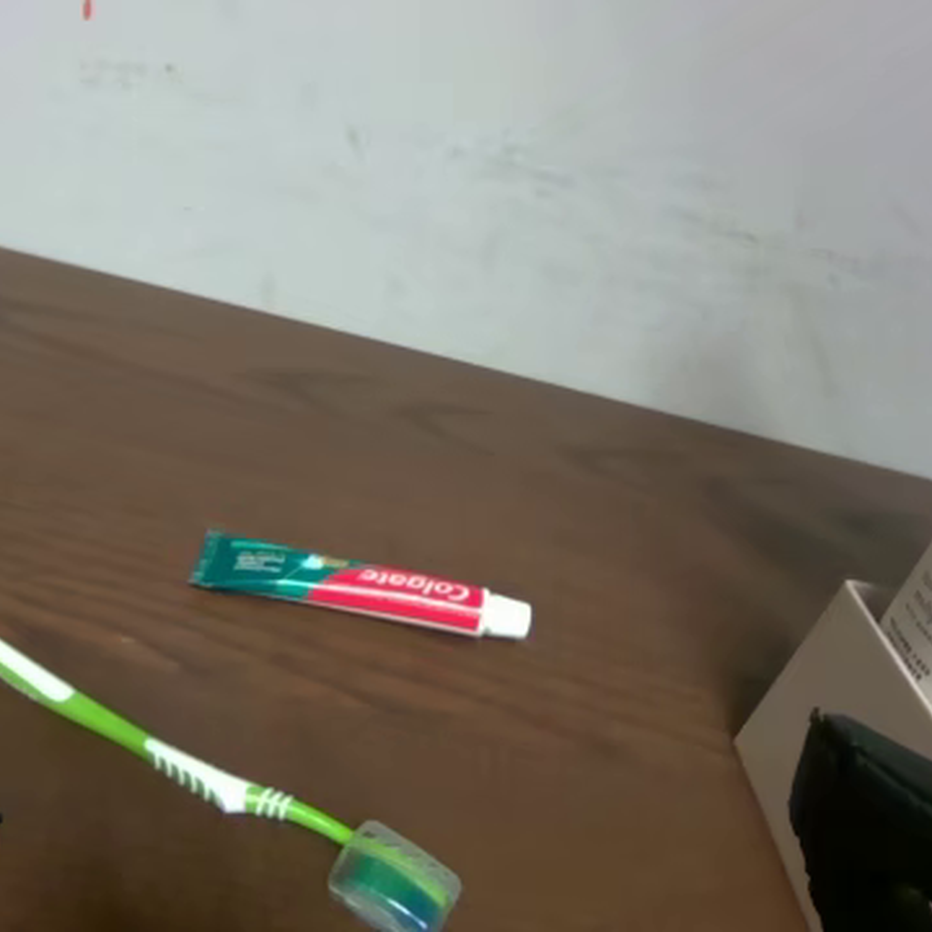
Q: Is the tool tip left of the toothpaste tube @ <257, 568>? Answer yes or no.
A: no
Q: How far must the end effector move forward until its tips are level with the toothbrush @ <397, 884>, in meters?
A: 0.100 m
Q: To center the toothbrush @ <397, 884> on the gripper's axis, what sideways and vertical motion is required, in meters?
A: 0.007 m right and 0.151 m down
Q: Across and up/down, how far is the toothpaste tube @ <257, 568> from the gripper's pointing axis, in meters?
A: 0.051 m left and 0.126 m down
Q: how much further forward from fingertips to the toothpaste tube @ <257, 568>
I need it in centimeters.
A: 23.5 cm
